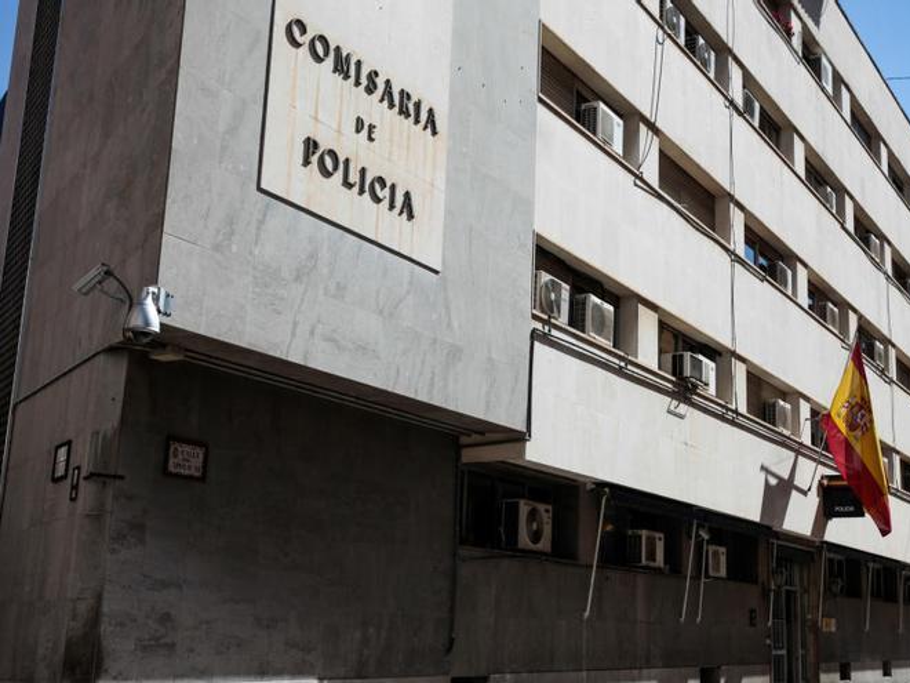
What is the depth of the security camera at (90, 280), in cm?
886.7
